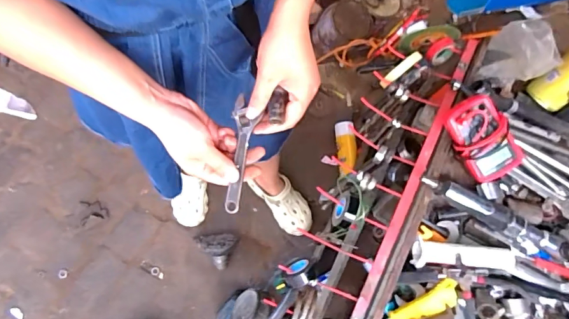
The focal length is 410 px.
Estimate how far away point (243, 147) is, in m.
0.47
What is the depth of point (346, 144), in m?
1.37
